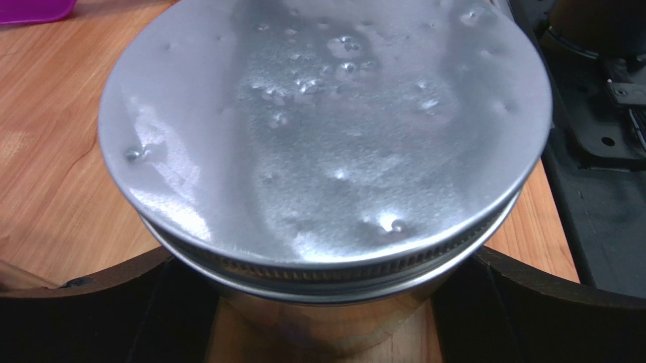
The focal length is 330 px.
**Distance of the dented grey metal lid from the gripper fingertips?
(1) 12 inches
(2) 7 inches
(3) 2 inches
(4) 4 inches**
(4) 4 inches

